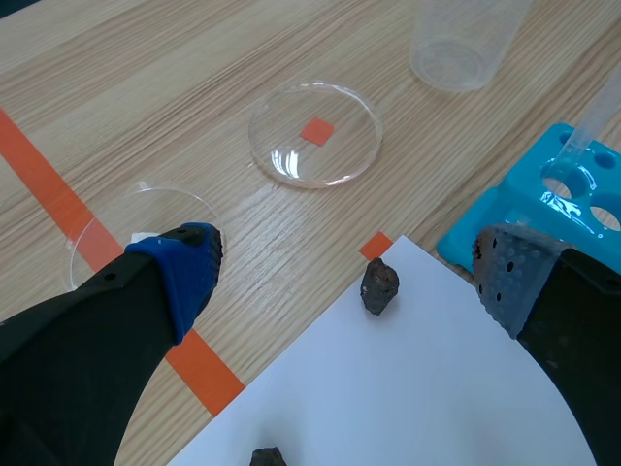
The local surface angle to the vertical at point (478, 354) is 89 deg.
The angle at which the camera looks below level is 61 deg.
